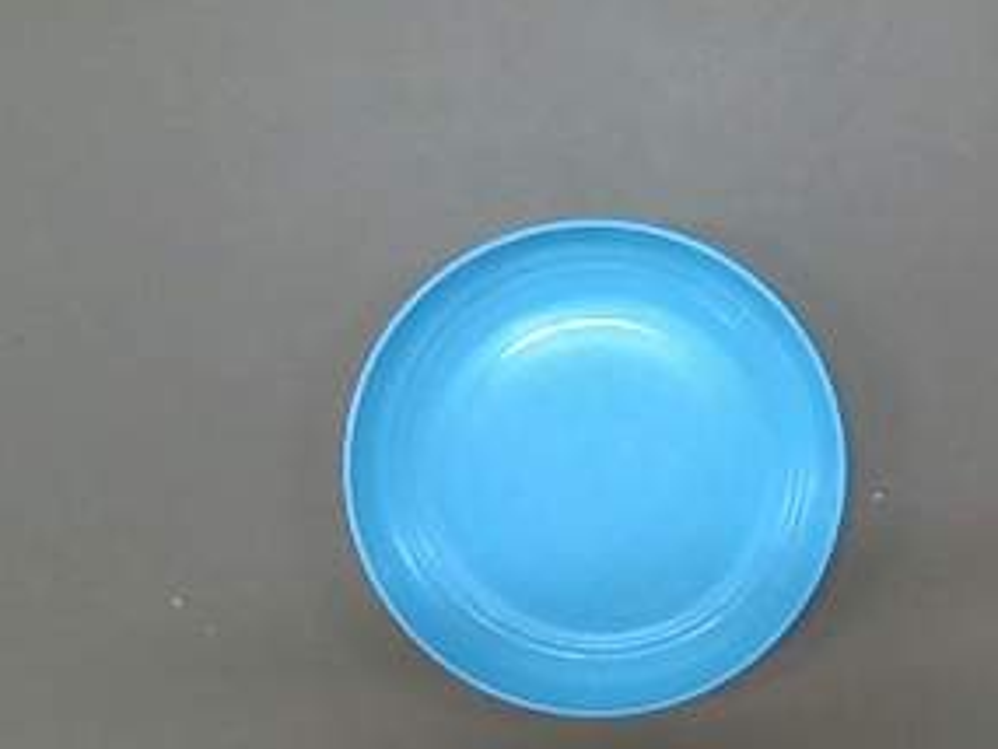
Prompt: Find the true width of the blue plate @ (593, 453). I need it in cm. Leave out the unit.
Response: 19.7

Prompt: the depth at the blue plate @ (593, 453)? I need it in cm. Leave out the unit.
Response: 55.2

